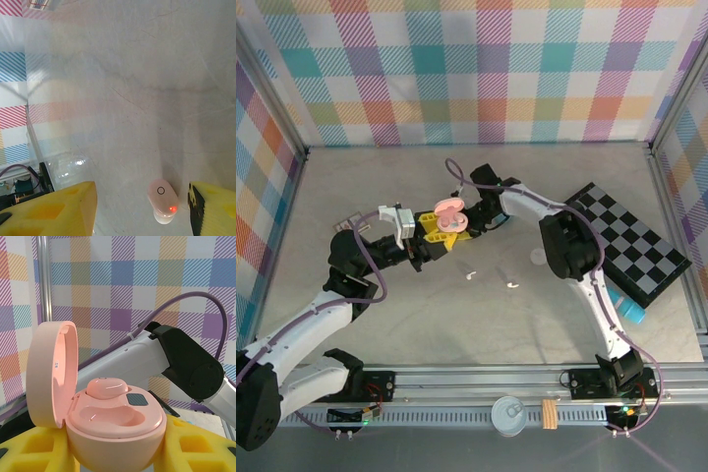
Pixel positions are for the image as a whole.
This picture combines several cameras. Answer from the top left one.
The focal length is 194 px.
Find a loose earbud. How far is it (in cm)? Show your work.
Location: (162, 196)
Edge pixels: (151, 205), (177, 196)
Size in pixels = sqrt((177 - 151)**2 + (205 - 196)**2) = 28 px
True size ~ 1.6 cm
Distance = focal length * true size / size in pixels = 194 * 1.6 / 28 = 11.1 cm
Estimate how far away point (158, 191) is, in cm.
11.1
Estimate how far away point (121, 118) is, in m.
0.148
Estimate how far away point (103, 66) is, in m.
0.158
